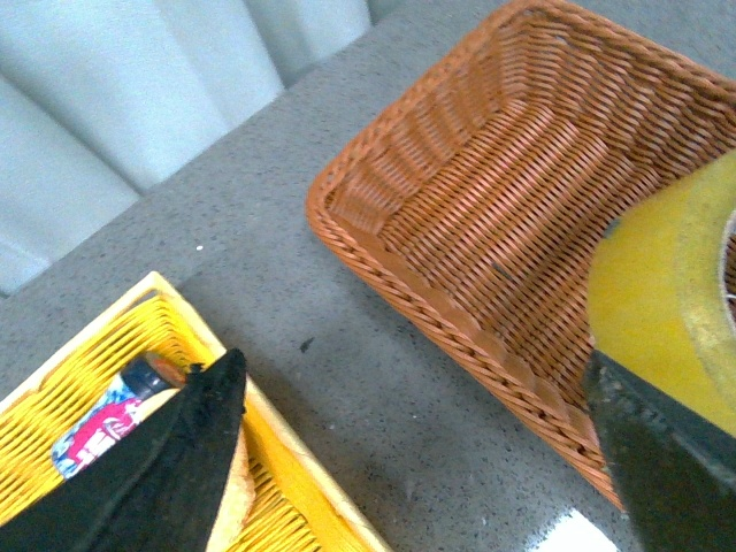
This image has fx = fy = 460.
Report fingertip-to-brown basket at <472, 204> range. 25.7 centimetres
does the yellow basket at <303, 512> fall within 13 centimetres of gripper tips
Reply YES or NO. NO
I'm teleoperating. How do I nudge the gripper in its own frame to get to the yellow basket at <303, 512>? left by 4.8 centimetres / down by 18.4 centimetres / forward by 8.6 centimetres
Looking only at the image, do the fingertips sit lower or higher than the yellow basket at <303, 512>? higher
